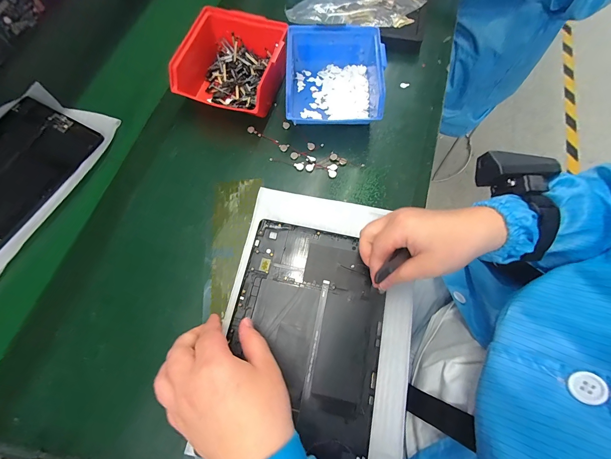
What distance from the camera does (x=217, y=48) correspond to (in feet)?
1.383

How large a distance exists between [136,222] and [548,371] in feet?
1.352

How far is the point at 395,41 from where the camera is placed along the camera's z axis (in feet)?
1.427

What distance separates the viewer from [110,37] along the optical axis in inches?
33.24

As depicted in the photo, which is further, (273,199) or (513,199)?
(273,199)

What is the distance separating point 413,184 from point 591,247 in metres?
0.177

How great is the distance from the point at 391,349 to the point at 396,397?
44 millimetres

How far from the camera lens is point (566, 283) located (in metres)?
0.238

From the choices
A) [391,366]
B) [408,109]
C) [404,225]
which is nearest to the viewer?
[404,225]

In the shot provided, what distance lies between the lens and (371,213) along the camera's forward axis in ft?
1.129

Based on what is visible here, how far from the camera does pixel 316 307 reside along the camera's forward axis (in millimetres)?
307

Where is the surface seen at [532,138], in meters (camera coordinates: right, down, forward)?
(0.981, -0.393, 1.236)

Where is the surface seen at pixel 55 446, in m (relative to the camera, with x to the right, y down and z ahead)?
(-0.224, 0.195, 0.257)

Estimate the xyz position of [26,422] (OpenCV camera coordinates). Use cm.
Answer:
(-26.1, 18.1, 26.8)

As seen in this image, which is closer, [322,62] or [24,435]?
[24,435]

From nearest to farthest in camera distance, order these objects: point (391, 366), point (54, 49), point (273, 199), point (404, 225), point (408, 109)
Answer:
point (404, 225) → point (391, 366) → point (273, 199) → point (408, 109) → point (54, 49)

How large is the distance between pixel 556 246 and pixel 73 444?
48.0cm

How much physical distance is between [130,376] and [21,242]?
0.220 metres

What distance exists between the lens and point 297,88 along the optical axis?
1.377 feet

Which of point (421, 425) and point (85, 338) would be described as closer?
point (85, 338)

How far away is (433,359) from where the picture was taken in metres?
0.359

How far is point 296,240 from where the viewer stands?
336 millimetres

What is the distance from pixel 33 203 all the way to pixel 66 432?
26.8 centimetres
